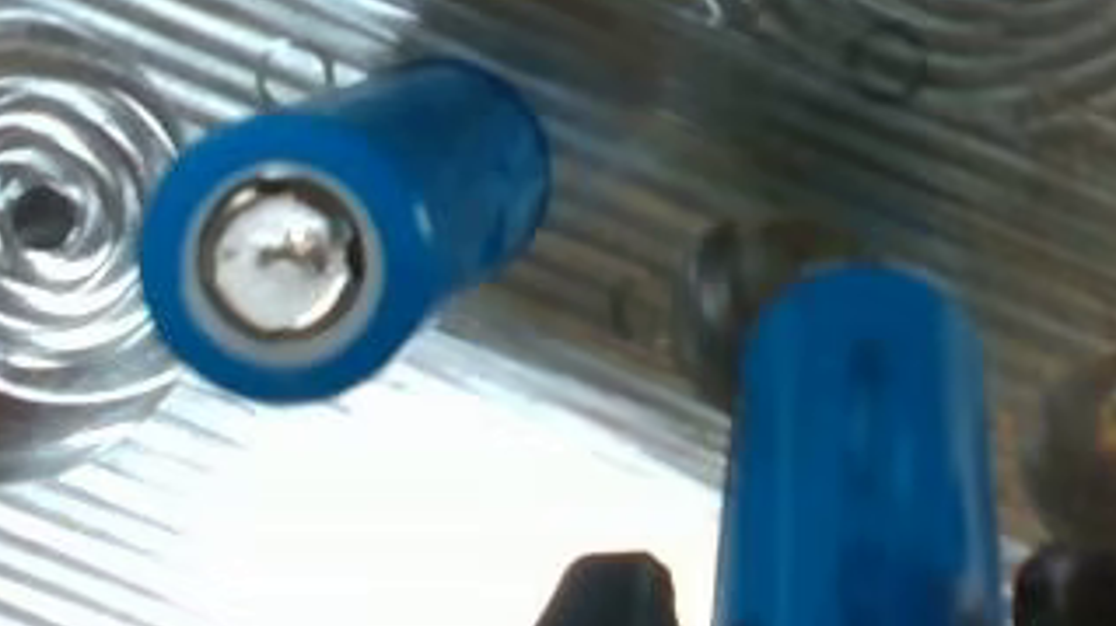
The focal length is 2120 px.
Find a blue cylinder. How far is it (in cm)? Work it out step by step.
Pixel: (428, 155)
Endpoints: (307, 102), (391, 354)
Size in pixels = sqrt((391 - 307)^2 + (354 - 102)^2) = 266 px
Real size: about 1.6 cm
Distance from the camera = focal length * real size / size in pixels = 2120 * 1.6 / 266 = 12.8 cm
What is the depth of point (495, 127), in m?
0.159
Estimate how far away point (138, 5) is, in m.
0.170
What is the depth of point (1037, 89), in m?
0.169
